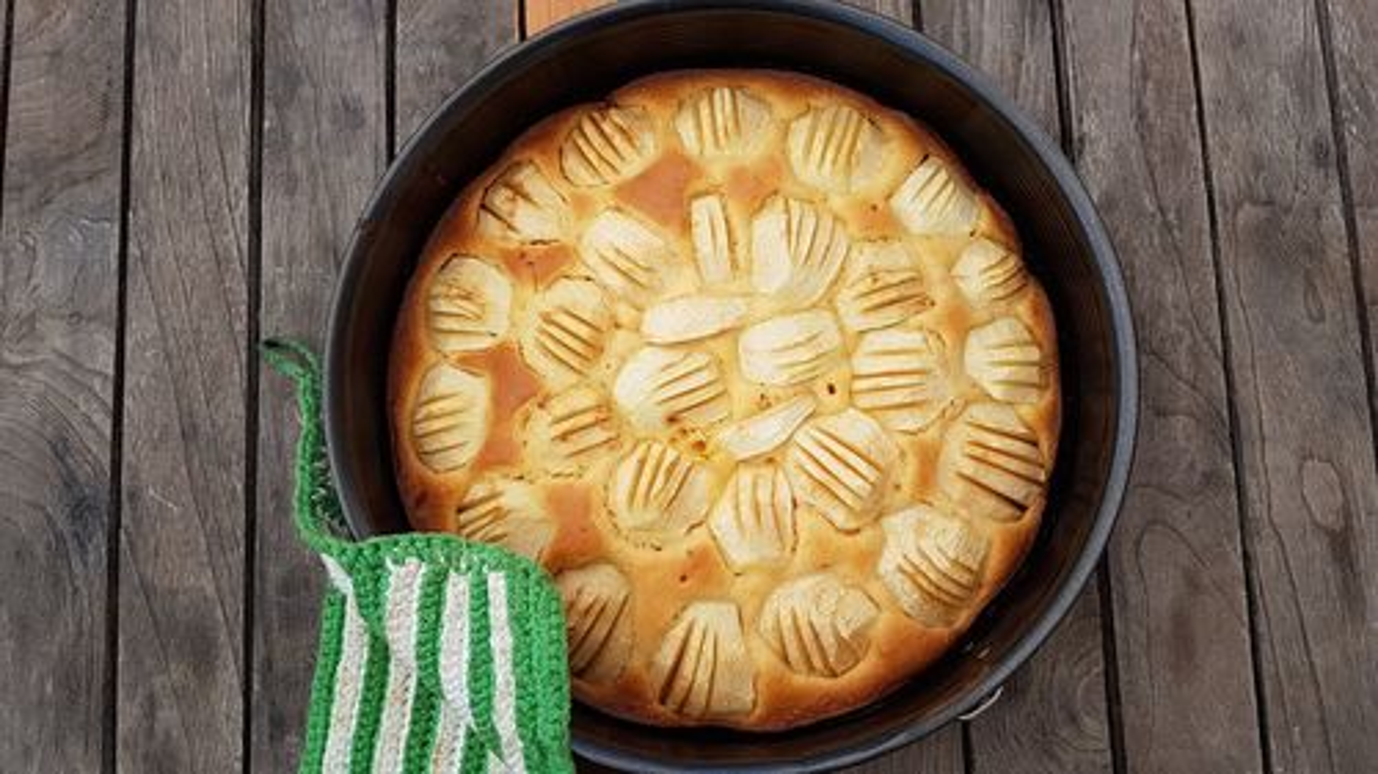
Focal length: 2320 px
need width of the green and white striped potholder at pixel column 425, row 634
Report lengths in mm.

Approx. 94 mm

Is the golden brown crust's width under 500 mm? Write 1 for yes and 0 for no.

1

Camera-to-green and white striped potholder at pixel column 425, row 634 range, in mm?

Approx. 815 mm

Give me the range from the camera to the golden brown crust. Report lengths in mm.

Approx. 837 mm

